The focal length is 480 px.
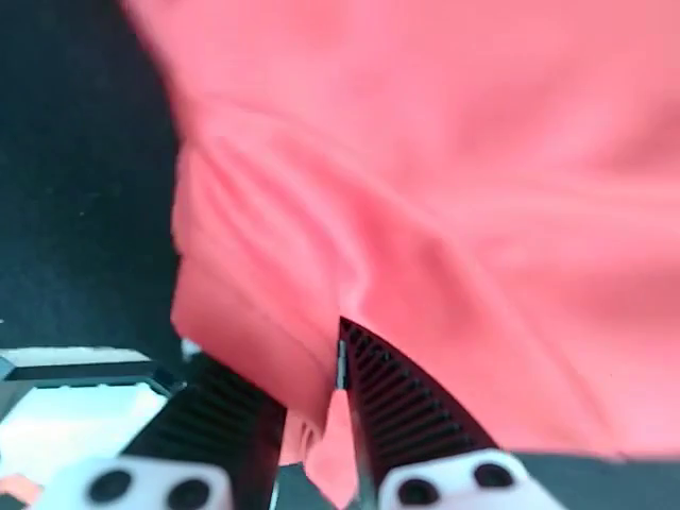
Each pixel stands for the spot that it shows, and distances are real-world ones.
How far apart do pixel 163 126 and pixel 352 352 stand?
71 millimetres

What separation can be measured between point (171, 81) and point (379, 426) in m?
0.09

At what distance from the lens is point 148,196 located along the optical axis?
5.08 inches

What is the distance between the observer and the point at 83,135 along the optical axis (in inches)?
4.75

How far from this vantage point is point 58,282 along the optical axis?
149mm

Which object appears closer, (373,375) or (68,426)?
(373,375)

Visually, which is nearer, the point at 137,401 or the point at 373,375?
the point at 373,375

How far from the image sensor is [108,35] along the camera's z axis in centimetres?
10.7

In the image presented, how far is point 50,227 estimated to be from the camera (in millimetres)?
137

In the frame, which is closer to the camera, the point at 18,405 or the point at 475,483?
the point at 475,483

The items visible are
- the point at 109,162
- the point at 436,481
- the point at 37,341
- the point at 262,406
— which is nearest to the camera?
the point at 436,481

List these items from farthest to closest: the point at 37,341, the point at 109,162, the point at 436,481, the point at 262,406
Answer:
the point at 37,341
the point at 109,162
the point at 262,406
the point at 436,481

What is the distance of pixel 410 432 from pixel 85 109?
10.4 centimetres

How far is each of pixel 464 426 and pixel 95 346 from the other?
0.13 m

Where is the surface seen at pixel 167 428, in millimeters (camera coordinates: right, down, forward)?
(-30, 32, 86)

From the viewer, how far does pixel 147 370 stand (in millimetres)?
168

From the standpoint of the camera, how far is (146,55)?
10.8 centimetres

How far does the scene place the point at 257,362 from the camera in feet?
0.36

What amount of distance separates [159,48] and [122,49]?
10mm

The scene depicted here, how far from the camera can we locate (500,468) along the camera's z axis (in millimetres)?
78

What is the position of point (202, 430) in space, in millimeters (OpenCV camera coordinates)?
(-24, 33, 87)

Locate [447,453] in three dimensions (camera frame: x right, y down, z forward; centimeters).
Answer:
(1.9, 3.5, 8.3)
